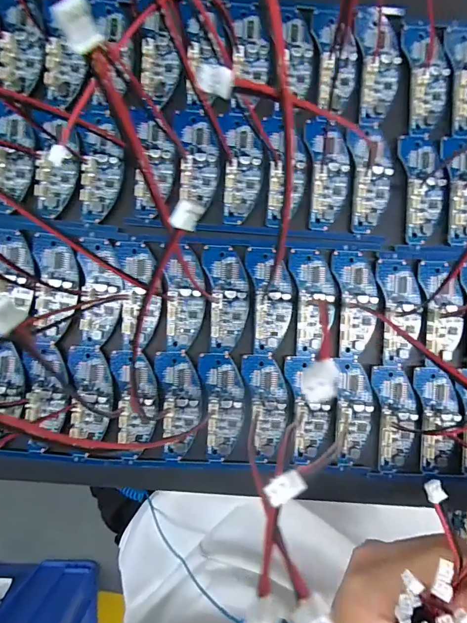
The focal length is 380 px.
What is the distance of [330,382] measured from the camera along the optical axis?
23.0 centimetres

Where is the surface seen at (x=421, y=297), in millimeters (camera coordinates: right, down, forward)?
(115, -8, 229)

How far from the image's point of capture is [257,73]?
228mm

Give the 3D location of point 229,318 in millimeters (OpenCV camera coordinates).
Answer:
(-2, 4, 229)

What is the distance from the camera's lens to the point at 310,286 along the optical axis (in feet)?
0.753

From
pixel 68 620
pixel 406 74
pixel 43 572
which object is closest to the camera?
pixel 406 74

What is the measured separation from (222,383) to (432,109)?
208mm

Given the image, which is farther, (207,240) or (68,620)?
(68,620)

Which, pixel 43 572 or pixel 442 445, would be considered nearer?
pixel 442 445

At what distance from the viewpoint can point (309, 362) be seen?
9.07 inches

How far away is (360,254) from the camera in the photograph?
9.03 inches

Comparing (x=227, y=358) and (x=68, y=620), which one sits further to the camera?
(x=68, y=620)

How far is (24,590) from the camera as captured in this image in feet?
2.979

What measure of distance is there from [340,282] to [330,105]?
105mm

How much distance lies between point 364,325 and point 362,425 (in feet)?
0.200

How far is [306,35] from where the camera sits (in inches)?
8.89

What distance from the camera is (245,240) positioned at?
0.230 m

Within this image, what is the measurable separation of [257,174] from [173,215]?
5.6 centimetres

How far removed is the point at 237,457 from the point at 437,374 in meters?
0.133

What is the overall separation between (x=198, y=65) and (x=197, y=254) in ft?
0.365

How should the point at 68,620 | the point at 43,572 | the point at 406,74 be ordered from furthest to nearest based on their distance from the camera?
1. the point at 43,572
2. the point at 68,620
3. the point at 406,74

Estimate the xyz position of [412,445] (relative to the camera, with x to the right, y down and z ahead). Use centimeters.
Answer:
(10.9, 8.1, 22.8)

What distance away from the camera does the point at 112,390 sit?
0.232 m
